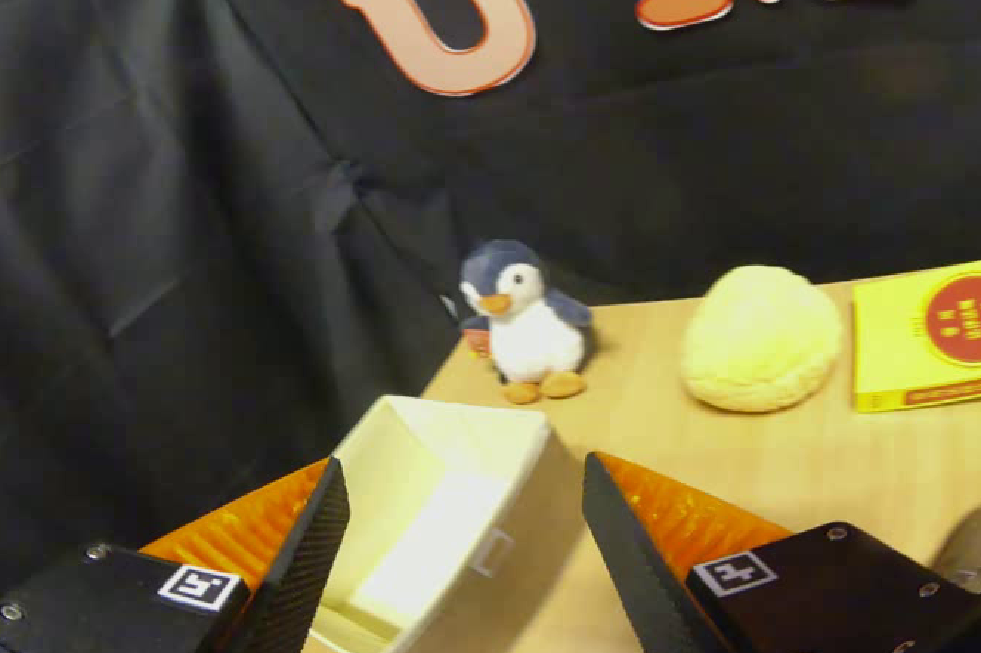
Prompt: I'm curious how wide the penguin plush at 539,318 is.
Response: About 11.7 cm.

Prompt: How much distance separates the camera from the round yellow plush at 763,330?
Response: About 38.4 cm.

Prompt: Work out how far the penguin plush at 539,318 is from the camera's viewpoint.
Response: Depth: 57.5 cm.

